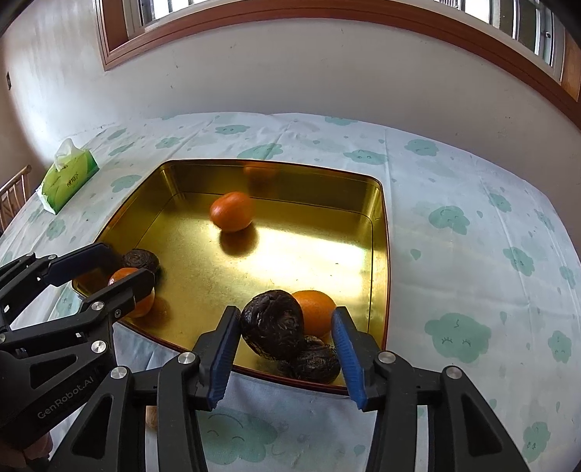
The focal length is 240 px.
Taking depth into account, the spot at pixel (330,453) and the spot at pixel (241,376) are 8 centimetres apart.
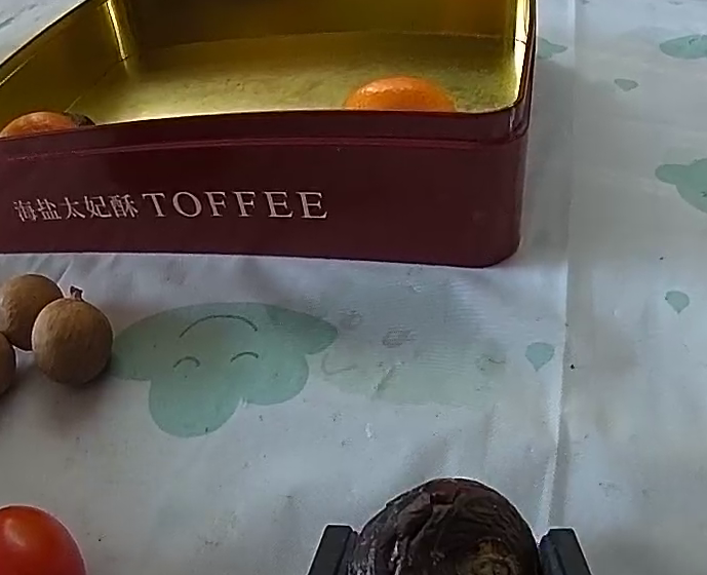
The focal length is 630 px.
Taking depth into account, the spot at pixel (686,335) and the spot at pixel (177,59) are 30 centimetres apart.
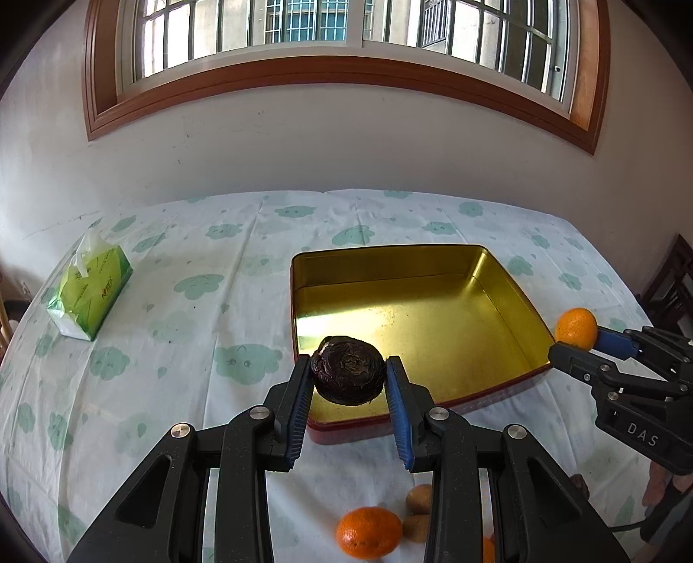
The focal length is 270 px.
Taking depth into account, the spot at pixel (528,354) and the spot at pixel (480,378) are 7 centimetres apart.
